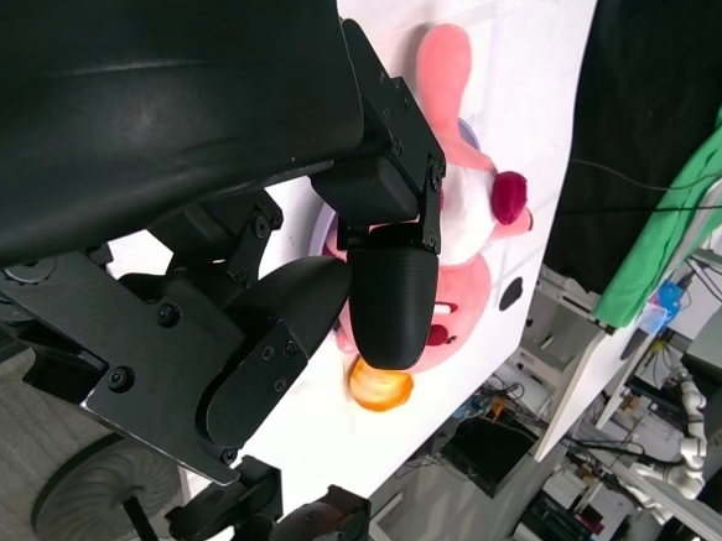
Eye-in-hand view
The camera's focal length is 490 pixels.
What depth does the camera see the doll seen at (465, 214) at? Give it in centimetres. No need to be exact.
30 centimetres.
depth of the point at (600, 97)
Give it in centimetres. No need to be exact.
83 centimetres.
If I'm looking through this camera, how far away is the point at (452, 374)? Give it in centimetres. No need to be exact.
72 centimetres.
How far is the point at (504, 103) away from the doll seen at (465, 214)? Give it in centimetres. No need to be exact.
22 centimetres.
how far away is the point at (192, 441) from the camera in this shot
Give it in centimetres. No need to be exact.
9 centimetres.
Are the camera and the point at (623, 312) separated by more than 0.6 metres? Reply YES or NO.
YES.
